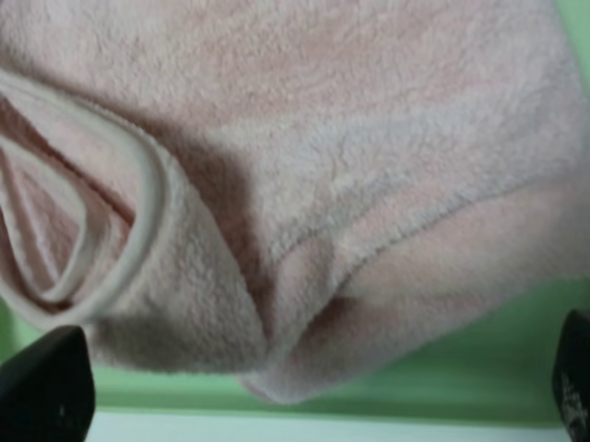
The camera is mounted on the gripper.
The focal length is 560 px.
<question>Based on this photo, what's the distance between the point at (420, 383) and the point at (525, 319)? In cm, please. Tell me briefly.</question>
<answer>approx 4.9 cm</answer>
<question>I'd like to know which is nearer the camera: the point at (342, 61) or the point at (525, 319). Tell me briefly.</question>
<answer>That's the point at (342, 61).</answer>
<question>Is the point at (420, 383) set back farther from the camera than the point at (505, 265)? Reply YES or NO.</question>
<answer>YES.</answer>
<question>Range to the point at (115, 326)? In cm, please. Tell me briefly.</question>
<answer>The point at (115, 326) sits about 14.2 cm away.</answer>
<question>Find the distance between the point at (70, 62) and the camera. In cm, please. Tell me briefly.</question>
<answer>The point at (70, 62) sits about 18.1 cm away.</answer>
<question>Tell me the distance between the camera and the point at (294, 145). In cm, please. Tell me briefly.</question>
<answer>Around 17.2 cm.</answer>
